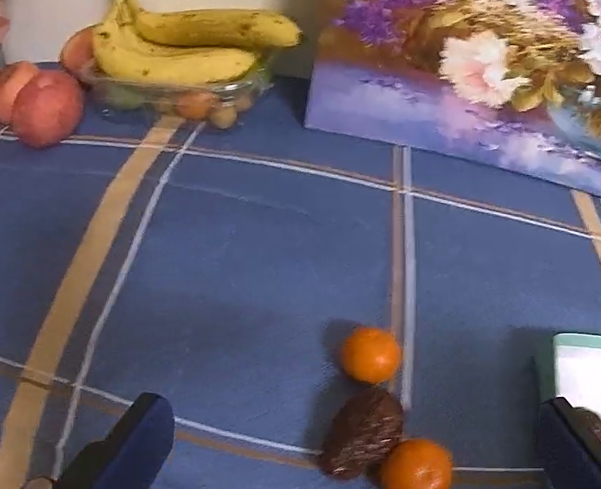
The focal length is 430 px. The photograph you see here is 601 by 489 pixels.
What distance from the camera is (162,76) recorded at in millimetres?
364

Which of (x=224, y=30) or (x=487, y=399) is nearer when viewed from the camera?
(x=487, y=399)

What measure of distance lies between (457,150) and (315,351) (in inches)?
10.23

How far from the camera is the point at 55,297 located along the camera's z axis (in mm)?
273

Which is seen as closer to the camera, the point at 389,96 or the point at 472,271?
the point at 472,271

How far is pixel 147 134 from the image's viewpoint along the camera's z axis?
394mm

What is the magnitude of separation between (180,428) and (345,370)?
0.10 metres

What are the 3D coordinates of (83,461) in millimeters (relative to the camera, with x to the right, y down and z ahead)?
(-47, 44, 74)

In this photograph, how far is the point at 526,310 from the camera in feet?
0.97

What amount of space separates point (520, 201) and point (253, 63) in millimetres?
290

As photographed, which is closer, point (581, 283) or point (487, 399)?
point (487, 399)

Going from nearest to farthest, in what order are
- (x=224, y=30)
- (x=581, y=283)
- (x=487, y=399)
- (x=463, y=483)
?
(x=463, y=483)
(x=487, y=399)
(x=581, y=283)
(x=224, y=30)

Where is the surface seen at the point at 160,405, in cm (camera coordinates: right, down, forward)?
(-3.6, 4.0, 10.0)

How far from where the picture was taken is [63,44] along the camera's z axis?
45.0cm

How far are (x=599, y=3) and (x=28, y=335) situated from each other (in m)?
0.55

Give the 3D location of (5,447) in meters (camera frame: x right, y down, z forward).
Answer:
(-0.189, 0.120, 0.202)

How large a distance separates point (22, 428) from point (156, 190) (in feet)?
0.69

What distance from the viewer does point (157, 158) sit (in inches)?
14.59

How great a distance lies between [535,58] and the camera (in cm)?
33.5

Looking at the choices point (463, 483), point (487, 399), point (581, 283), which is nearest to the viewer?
point (463, 483)

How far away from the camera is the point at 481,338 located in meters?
0.28

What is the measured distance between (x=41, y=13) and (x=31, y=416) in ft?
1.56

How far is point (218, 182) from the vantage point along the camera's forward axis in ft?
1.16
